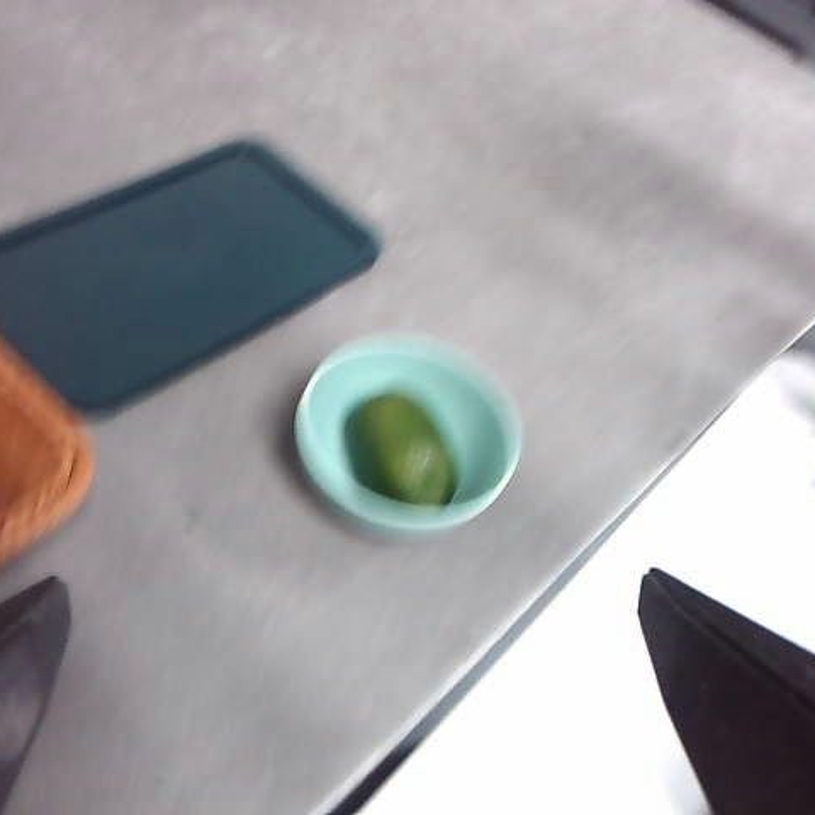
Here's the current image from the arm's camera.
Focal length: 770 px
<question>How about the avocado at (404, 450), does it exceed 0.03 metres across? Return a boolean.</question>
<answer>True</answer>
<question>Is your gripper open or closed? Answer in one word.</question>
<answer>Open</answer>
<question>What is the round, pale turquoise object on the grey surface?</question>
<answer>A small bowl</answer>
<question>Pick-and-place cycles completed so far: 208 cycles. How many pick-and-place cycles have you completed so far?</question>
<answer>I have completed 208 pick-and-place cycles so far.</answer>
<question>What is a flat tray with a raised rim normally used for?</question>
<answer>Carrying or holding items</answer>
